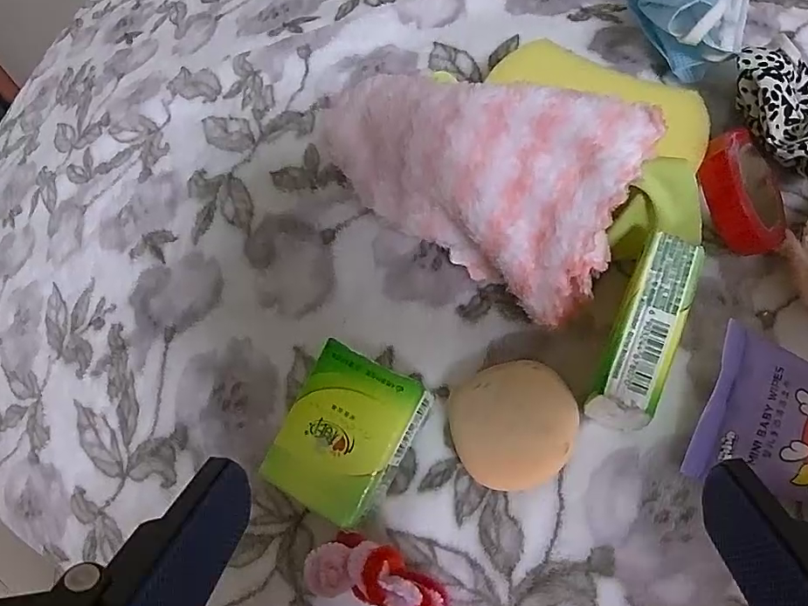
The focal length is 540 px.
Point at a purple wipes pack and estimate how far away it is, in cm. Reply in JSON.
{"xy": [794, 424], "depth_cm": 17.8}
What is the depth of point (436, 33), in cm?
30.2
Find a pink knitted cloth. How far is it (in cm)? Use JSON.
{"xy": [500, 181], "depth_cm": 18.5}
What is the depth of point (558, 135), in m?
0.174
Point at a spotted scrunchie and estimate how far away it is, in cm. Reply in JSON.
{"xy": [790, 112], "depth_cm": 19.4}
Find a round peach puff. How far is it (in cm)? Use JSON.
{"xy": [515, 424], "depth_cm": 19.6}
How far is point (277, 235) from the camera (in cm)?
26.4
